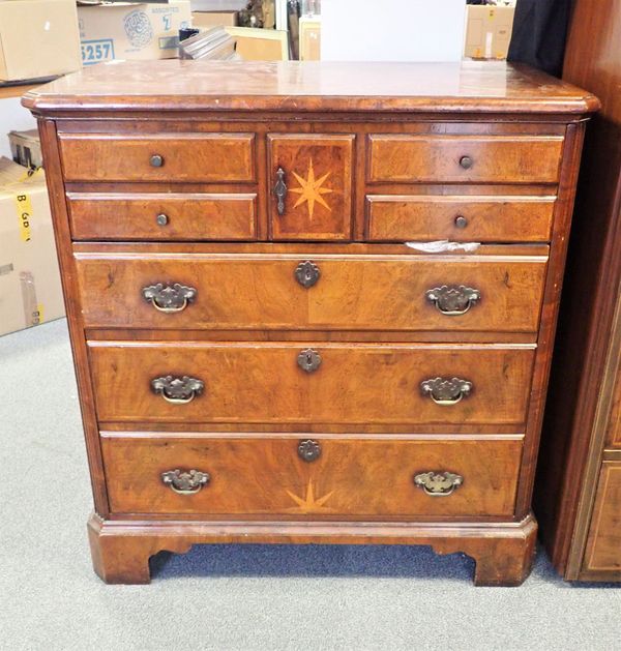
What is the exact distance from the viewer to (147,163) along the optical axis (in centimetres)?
126

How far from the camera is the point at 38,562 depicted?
1653 millimetres

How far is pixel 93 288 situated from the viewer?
1.36 metres

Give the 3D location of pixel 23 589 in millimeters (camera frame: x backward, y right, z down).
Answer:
(-1578, -618, 568)

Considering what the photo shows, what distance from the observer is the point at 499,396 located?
4.71ft

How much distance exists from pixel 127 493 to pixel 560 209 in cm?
102

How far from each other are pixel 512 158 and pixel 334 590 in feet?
3.16

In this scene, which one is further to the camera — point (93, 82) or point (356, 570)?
point (356, 570)

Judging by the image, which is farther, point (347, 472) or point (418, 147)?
point (347, 472)

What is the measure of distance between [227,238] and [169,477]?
53cm

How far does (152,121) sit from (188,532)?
33.2 inches

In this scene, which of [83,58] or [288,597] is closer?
[288,597]

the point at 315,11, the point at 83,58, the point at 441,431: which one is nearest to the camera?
the point at 441,431

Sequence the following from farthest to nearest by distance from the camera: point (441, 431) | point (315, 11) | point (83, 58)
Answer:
point (315, 11)
point (83, 58)
point (441, 431)

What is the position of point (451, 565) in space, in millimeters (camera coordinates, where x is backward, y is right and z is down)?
(-1658, 320, 543)

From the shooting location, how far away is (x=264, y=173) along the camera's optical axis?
4.17ft

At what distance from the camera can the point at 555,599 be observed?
5.12 feet

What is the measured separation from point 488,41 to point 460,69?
345 centimetres

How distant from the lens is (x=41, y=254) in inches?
107

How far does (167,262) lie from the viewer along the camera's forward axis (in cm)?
134

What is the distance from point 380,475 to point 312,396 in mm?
229

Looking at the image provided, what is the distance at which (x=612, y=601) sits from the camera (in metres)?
1.56

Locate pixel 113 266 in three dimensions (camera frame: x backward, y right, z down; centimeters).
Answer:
(-134, -36, -11)
